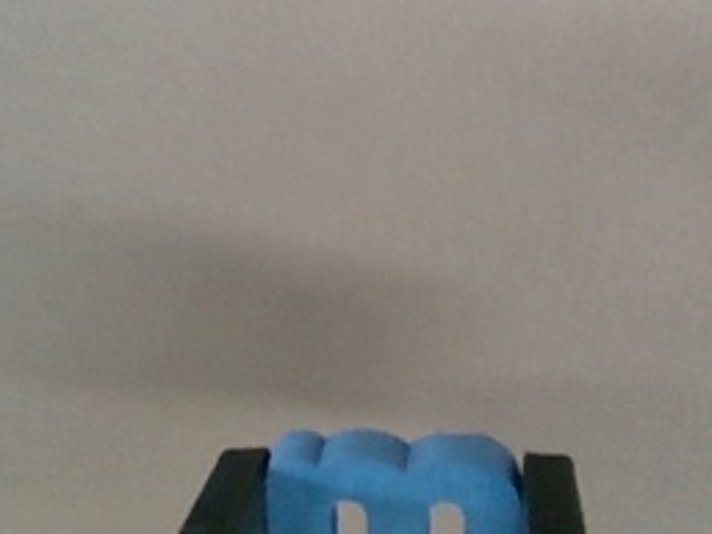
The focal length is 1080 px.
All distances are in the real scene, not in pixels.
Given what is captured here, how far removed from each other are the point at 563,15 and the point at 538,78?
0.01m

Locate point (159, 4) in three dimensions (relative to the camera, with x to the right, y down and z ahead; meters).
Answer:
(-0.036, -0.048, 0.197)

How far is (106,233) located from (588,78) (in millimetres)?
98

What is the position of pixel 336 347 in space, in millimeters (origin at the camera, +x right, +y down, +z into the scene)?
(-3, 15, 216)

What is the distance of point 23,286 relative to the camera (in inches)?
8.77

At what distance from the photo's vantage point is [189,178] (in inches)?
8.20

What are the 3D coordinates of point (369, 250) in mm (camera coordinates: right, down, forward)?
(3, -4, 207)

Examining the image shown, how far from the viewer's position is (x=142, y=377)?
226mm

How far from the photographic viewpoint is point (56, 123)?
209mm

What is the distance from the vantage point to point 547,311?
0.21 meters

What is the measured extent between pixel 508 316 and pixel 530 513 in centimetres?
6.7

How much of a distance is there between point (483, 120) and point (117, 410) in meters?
0.10

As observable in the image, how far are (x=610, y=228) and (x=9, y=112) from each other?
0.381ft

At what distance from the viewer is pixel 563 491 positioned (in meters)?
0.15

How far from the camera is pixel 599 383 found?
0.687ft

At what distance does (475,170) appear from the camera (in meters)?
0.20

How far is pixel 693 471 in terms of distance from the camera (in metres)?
0.21

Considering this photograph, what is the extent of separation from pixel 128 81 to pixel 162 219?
0.090ft
